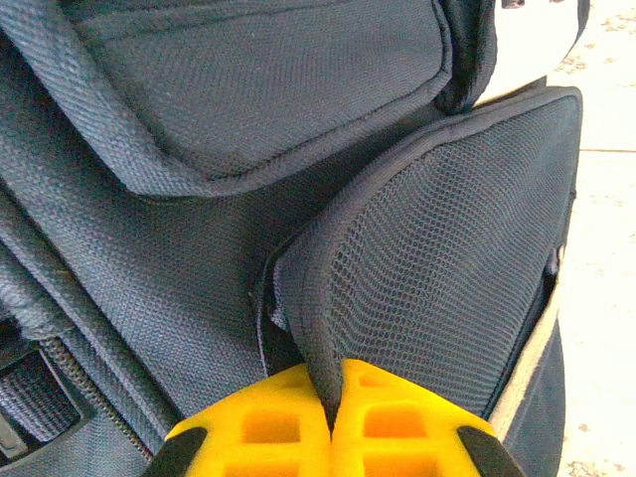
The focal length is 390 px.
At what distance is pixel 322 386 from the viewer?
0.075m

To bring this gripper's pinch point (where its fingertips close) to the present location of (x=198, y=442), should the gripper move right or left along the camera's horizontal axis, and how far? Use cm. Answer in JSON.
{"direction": "left", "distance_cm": 2.0}

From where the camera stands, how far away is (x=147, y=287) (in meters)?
0.083

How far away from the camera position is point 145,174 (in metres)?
0.072

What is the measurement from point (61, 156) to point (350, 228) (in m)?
0.060

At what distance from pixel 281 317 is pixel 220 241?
0.023 meters

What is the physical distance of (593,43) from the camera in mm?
468

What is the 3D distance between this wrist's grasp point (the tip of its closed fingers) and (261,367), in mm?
15

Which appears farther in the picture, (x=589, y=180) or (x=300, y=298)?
(x=589, y=180)

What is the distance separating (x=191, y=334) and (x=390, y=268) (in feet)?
0.172

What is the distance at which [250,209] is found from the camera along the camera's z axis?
95mm

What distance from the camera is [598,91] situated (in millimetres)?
535

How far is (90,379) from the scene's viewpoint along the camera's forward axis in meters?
0.094

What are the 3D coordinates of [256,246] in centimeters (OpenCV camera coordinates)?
(-1.4, 0.2, 9.6)

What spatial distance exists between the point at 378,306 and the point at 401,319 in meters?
0.011

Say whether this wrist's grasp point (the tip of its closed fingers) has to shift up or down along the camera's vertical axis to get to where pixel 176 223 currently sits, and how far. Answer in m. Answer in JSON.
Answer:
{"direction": "up", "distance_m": 0.038}

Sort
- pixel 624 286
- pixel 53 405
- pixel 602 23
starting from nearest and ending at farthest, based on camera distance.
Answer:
pixel 53 405 → pixel 602 23 → pixel 624 286

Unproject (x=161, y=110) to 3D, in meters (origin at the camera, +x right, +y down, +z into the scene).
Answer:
(-0.028, -0.023, 0.071)

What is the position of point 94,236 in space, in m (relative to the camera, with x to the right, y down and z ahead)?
(-0.044, -0.001, 0.078)

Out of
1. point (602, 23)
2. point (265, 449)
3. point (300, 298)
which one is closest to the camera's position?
point (265, 449)

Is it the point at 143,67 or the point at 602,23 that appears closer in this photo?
the point at 143,67

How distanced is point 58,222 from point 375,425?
0.072m

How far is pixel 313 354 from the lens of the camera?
7.6 cm

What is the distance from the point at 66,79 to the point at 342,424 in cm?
7.3

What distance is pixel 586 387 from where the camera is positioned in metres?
0.563

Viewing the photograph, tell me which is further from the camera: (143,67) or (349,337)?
(349,337)

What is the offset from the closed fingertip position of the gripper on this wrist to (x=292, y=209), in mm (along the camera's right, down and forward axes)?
(-8, -42, 8)
